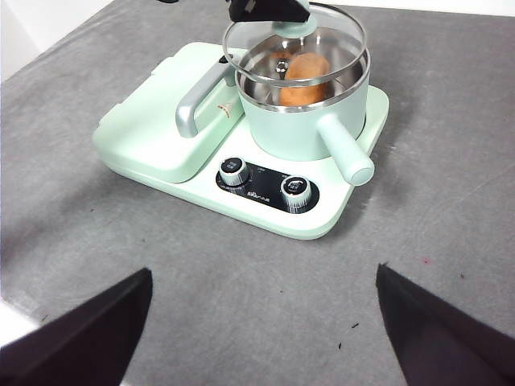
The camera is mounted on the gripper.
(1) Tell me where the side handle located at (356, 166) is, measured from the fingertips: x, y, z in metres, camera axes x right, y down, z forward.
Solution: (0.087, -0.053, 0.221)
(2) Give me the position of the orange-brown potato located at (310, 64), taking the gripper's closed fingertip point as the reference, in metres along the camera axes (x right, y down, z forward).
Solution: (0.051, -0.174, 0.289)
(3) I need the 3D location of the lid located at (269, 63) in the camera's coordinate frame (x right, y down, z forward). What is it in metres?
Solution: (0.006, -0.147, 0.418)
